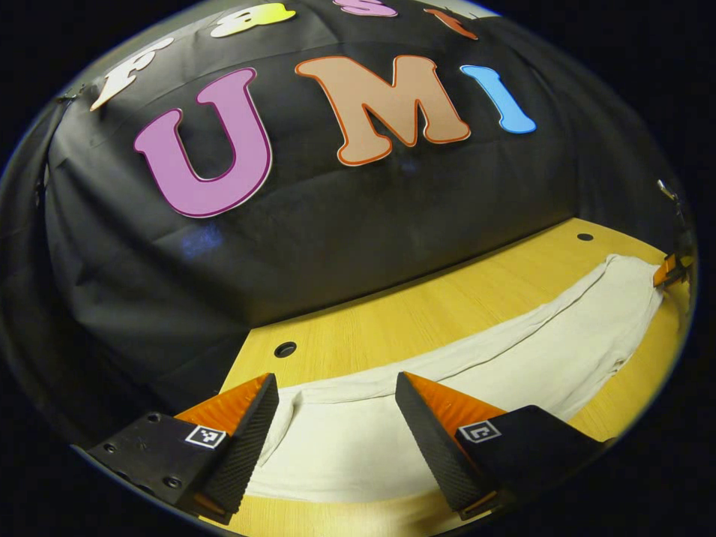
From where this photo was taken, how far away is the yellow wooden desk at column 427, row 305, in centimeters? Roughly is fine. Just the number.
49
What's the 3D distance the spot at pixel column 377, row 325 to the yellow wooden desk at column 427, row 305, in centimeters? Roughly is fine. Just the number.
12
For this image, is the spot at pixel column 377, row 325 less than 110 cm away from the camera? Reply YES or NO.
YES.
